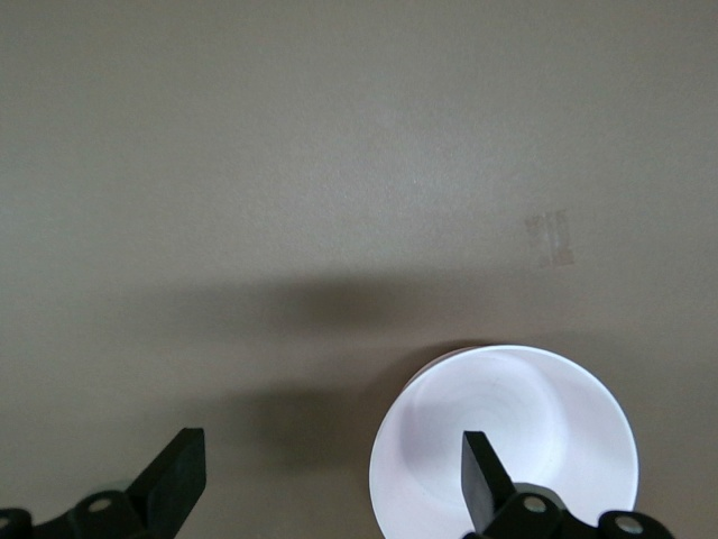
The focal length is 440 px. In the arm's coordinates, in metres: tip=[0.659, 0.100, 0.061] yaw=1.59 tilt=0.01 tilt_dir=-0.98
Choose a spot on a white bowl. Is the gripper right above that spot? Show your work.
White bowl: pixel (557, 429)
Going straight down, the gripper lands at: (344, 379)
Offset right in the picture ≈ 0.113 m
Offset up in the picture ≈ -0.029 m
Picture right, in the arm's axes = (cos(yaw), sin(yaw)) = (cos(1.59), sin(1.59)) = (-0.019, 1.000)
Picture up, in the arm's axes = (-sin(yaw), cos(yaw)) = (-1.000, -0.019)
Move = offset right × picture right + offset up × picture up = 0.113 × (-0.019, 1.000) + (-0.029) × (-1.000, -0.019) = (0.027, 0.114) m
Target = tip + move = (0.659, 0.100) + (0.027, 0.114) = (0.686, 0.214) m
Length of the move = √(0.027² + 0.114²) = 0.117 m
Lined up (within 0.02 m)? 0.117 ≥ 0.02, so no
